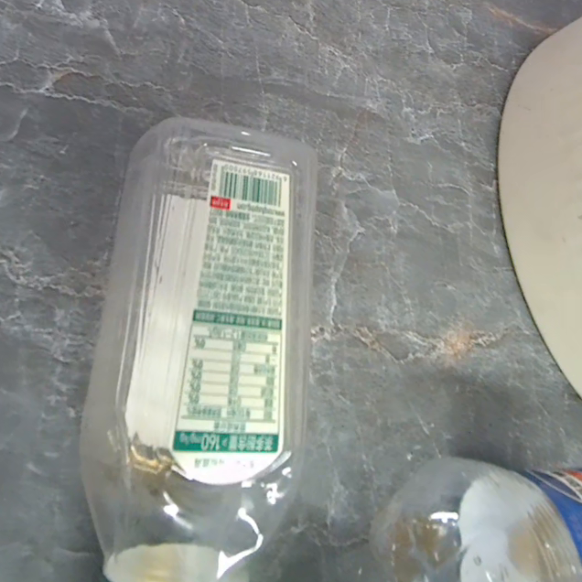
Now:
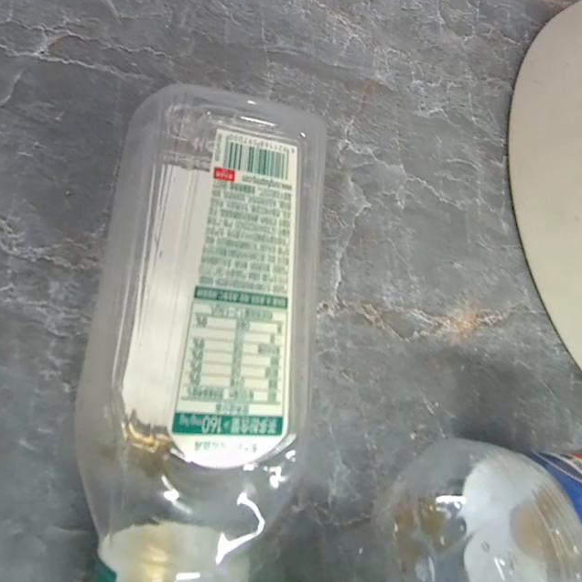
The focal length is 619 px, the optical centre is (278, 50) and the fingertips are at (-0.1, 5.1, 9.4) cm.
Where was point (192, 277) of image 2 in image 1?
[191, 301]
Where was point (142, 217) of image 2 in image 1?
[143, 245]
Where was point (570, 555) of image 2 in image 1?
[565, 572]
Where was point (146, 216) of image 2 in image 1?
[147, 244]
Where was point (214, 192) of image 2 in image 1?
[211, 220]
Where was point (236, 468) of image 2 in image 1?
[234, 485]
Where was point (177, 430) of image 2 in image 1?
[178, 448]
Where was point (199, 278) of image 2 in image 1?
[198, 302]
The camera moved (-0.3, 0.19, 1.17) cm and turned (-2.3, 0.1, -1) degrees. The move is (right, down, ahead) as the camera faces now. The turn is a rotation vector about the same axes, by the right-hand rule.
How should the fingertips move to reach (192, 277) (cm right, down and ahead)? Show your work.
In image 1: (191, 301)
Lens distortion: small
Without the rotation = (191, 301) rotated by (2.3, -0.1, 1) degrees = (187, 271)
Disparity in y = 271 - 277 = -6 px, too small to triangulate
Depth by eye ~ 16.2 cm
Right of the camera ~ -2.2 cm
Down from the camera ~ 5.6 cm
From the fingertips = (right, down, depth) - fingertips = (-2.2, 5.6, 16.2) - (-0.1, 5.1, 9.4) = (-2.1, 0.5, 6.8) cm
Is that point where the fingertips would close? no
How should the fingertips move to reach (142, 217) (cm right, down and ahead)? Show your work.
In image 1: (143, 245)
Lens distortion: small
Without the rotation = (143, 245) rotated by (2.3, -0.1, 1) degrees = (140, 216)
Disparity in x = 140 - 142 = -2 px, too small to triangulate
Depth by eye ~ 16.8 cm
Right of the camera ~ -3.7 cm
Down from the camera ~ 4.2 cm
From the fingertips = (right, down, depth) - fingertips = (-3.7, 4.2, 16.8) - (-0.1, 5.1, 9.4) = (-3.6, -0.9, 7.4) cm
Is that point where the fingertips would close? no
